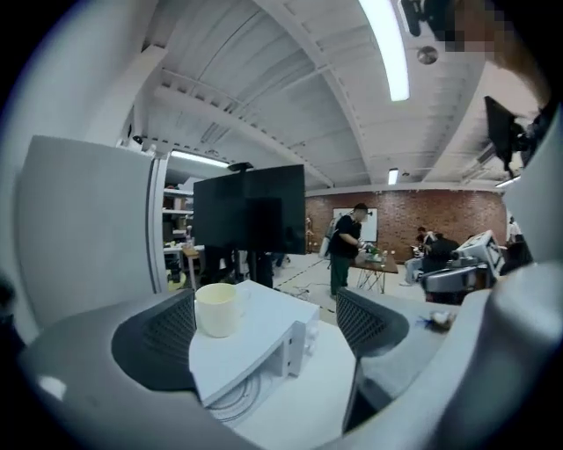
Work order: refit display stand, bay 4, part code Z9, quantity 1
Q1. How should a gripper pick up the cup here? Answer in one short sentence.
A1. Grip it gently around its sides and keep it upright in case there is something in it.

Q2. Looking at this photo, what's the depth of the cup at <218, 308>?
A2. 0.21 metres.

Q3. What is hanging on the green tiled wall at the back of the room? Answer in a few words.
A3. The back wall is reddish-brown brick, with a whiteboard.

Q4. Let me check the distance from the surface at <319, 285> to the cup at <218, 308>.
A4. 2.79 metres.

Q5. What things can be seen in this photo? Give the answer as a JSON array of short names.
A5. ["cup", "white block-like object", "black screen", "shelves", "person standing", "table", "whiteboard", "brick wall", "ceiling lights"]

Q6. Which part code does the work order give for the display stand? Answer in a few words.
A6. Part code Z9

